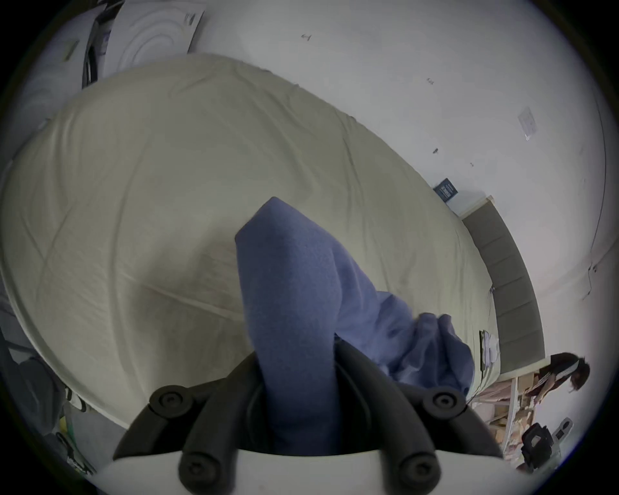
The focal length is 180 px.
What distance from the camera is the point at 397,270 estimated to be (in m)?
0.342

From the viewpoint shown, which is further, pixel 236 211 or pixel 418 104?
pixel 418 104

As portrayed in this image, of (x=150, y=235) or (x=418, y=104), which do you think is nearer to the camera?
(x=150, y=235)

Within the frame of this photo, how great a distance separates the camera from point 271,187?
267 mm

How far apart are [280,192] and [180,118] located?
0.852 ft

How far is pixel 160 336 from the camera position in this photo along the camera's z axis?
12.1cm

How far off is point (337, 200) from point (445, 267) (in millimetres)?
474

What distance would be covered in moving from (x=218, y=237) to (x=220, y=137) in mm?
200

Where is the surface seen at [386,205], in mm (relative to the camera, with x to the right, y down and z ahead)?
(203, -113, 448)

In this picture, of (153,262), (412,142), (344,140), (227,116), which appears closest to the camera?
(153,262)

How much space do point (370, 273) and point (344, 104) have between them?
3.107ft

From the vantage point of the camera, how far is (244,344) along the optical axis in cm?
16.0

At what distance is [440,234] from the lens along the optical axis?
62.9 cm

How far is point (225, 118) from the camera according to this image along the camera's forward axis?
0.949 feet

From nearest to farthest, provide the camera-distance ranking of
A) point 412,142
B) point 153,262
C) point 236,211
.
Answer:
point 153,262
point 236,211
point 412,142

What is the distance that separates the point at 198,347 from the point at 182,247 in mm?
105

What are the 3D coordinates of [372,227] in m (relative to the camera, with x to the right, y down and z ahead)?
(0.129, -0.043, 0.359)

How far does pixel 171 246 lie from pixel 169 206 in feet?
0.177

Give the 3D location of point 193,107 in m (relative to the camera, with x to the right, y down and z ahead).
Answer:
(-0.245, -0.298, 0.259)

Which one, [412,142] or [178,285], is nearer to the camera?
[178,285]

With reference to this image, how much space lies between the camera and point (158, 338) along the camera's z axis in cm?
11.9

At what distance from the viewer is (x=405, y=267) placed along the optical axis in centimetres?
36.3

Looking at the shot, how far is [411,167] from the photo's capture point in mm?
971
